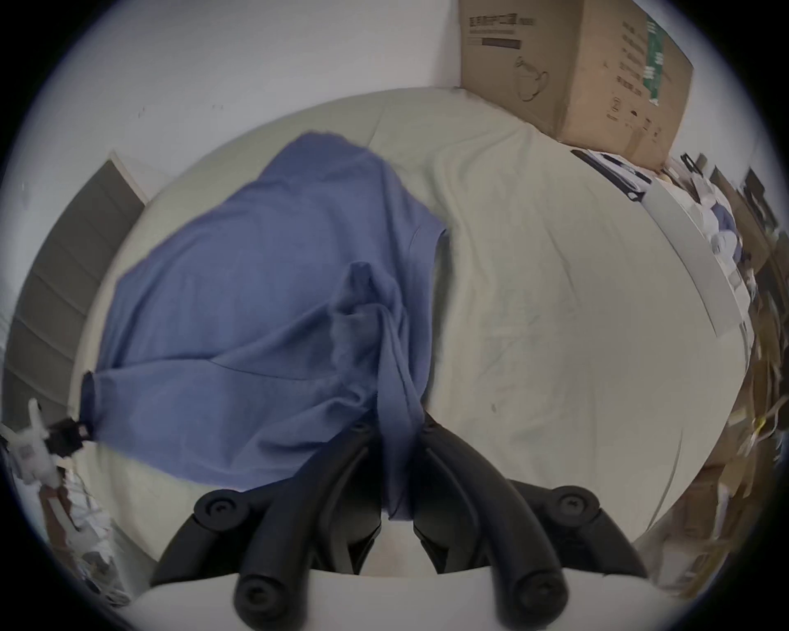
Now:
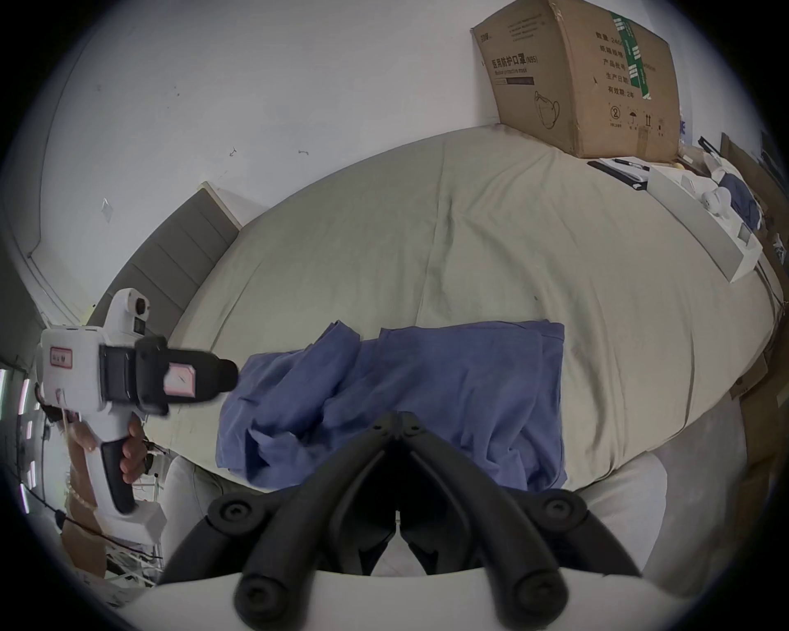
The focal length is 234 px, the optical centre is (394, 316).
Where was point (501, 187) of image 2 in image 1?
[457, 167]
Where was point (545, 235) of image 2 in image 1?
[526, 267]
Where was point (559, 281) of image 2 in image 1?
[545, 372]
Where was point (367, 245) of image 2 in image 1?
[240, 254]
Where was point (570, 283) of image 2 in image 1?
[561, 375]
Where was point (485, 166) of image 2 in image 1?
[436, 133]
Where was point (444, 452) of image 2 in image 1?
on the gripper
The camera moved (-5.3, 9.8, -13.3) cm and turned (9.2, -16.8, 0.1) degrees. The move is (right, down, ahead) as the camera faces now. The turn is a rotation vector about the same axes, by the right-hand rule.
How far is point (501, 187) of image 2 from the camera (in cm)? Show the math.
In image 1: (457, 167)
Lens distortion: too large to triangulate
Depth: about 37.8 cm
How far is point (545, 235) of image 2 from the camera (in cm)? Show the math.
In image 1: (526, 267)
Lens distortion: too large to triangulate
Depth: about 27.5 cm
